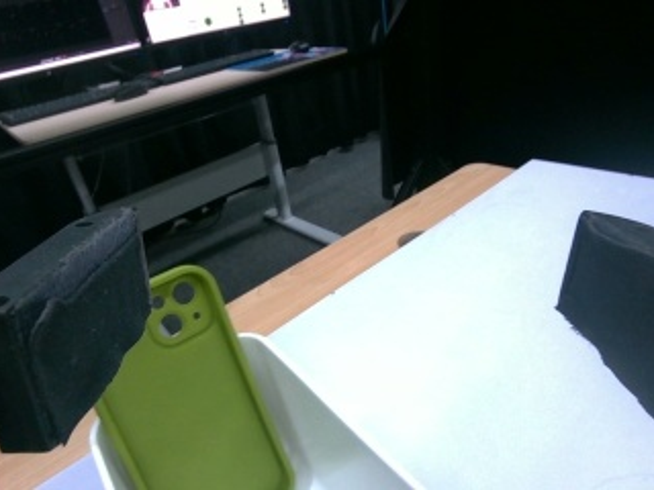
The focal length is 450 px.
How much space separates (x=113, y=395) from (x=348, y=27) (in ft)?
8.491

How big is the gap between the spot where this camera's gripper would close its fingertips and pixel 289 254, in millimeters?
1717

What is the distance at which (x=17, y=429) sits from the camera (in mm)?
63

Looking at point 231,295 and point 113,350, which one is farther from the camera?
point 231,295

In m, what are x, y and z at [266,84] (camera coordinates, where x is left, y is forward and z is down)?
(0.164, 1.206, -0.437)

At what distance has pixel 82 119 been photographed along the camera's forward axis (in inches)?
43.28

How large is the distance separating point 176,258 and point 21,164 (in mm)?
1079

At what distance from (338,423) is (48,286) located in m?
0.166

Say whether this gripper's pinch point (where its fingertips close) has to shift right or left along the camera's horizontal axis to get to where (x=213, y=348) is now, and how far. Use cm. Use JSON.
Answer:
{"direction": "left", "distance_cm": 7.2}

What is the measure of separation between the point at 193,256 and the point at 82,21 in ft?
3.132

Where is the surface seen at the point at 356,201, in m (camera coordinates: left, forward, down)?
(-0.142, 2.133, -0.210)

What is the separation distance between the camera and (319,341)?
1.266 feet

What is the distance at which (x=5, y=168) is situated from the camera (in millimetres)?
857

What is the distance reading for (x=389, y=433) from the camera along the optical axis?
29.9 centimetres

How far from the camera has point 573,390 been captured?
306 mm

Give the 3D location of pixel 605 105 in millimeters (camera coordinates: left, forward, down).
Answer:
(-695, 1103, -349)

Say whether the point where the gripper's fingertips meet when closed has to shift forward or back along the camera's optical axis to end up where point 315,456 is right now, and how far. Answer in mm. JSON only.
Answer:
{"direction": "forward", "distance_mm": 141}

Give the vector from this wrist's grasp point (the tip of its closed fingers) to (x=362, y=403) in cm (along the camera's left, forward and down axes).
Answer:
(-1.7, 21.2, 11.4)

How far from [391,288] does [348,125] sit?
241.0cm

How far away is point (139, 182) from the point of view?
1903 millimetres

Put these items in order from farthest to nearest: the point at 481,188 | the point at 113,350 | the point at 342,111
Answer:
the point at 342,111
the point at 481,188
the point at 113,350

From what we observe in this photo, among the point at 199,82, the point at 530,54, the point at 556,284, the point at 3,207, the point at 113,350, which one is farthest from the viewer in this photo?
the point at 3,207

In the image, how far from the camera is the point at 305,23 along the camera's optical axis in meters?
2.279

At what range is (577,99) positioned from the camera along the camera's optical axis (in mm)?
1161

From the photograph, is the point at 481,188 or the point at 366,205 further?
the point at 366,205

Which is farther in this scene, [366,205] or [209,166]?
[366,205]

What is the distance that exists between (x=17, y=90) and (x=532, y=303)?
168.4 centimetres
